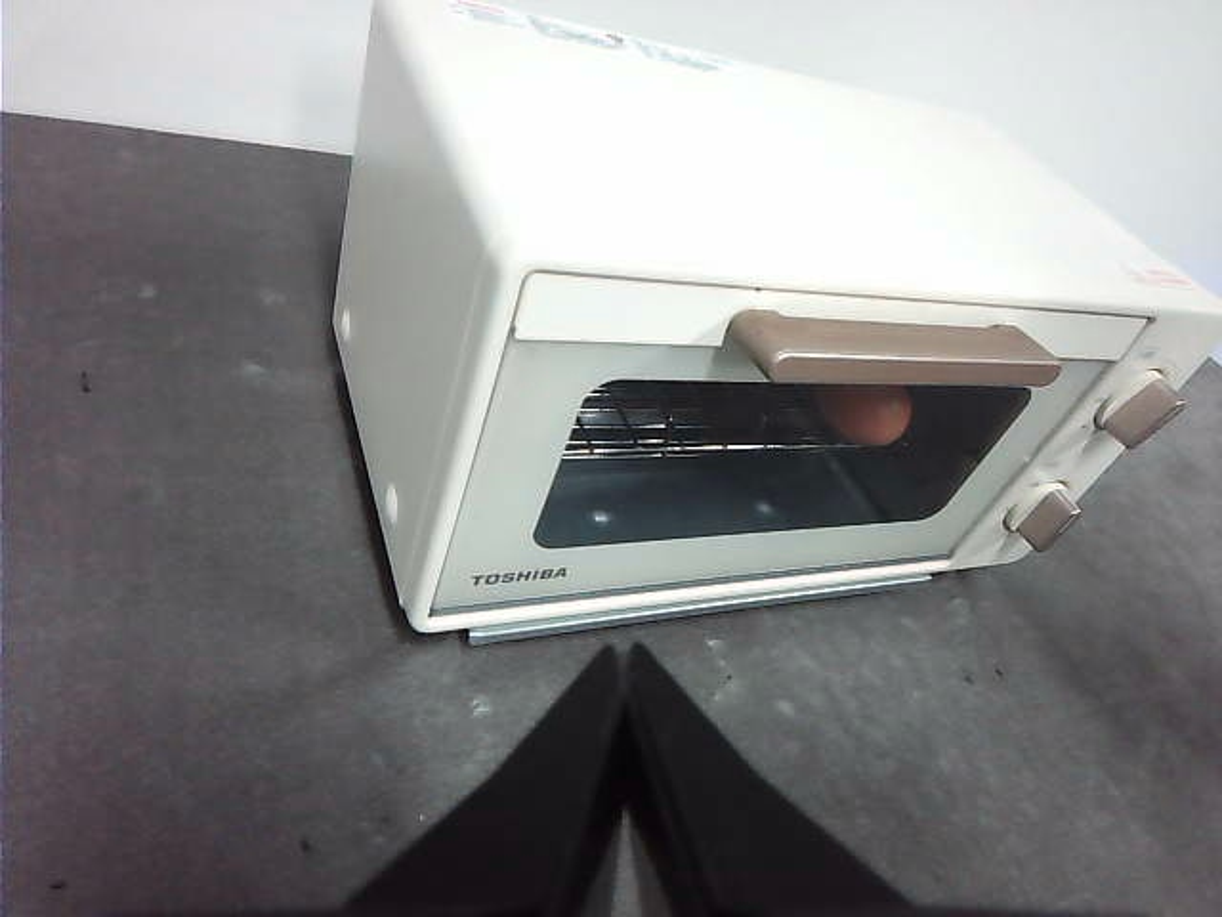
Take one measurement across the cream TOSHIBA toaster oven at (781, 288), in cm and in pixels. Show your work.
Real size ≈ 27.3 cm
Endpoints: (739, 606), (809, 80)
Apparent size = √((809 - 739)² + (606 - 80)²) = 531 px
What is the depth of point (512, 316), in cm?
25.2
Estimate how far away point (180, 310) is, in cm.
48.8
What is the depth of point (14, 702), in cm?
30.7
